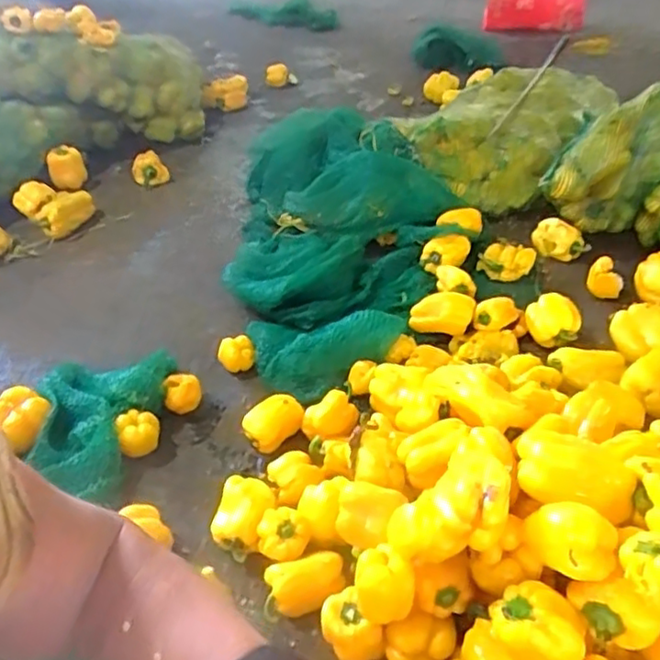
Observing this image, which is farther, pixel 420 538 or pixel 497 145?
pixel 497 145

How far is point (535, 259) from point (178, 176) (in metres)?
0.977

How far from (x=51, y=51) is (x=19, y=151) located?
1.075ft

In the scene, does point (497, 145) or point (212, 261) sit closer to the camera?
point (212, 261)

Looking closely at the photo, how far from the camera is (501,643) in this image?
63.0cm

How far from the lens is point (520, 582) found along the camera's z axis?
66.3 cm

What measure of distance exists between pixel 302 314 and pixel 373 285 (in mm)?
200

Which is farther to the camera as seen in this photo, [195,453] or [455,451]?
[195,453]

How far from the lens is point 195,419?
104.4cm

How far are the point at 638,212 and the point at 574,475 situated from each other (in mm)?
838

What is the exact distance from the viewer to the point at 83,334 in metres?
1.303

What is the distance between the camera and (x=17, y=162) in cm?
161.9

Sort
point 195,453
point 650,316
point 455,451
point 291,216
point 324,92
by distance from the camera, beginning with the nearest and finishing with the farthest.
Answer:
point 455,451 < point 195,453 < point 650,316 < point 291,216 < point 324,92

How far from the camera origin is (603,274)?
123.6 centimetres

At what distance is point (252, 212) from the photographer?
1.550m

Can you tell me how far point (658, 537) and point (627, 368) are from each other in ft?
1.635

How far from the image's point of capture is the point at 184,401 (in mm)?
1043

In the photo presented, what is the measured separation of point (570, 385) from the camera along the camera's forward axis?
103.6cm

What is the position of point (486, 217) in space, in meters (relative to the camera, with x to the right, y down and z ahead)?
(0.364, -0.262, 1.471)

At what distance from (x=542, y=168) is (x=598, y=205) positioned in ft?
0.603

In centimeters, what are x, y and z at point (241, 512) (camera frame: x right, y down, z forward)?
(-11.5, 23.9, 84.1)

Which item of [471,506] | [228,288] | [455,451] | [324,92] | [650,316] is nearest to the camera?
[471,506]

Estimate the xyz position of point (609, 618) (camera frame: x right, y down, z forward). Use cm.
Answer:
(26.7, 27.5, 61.9)
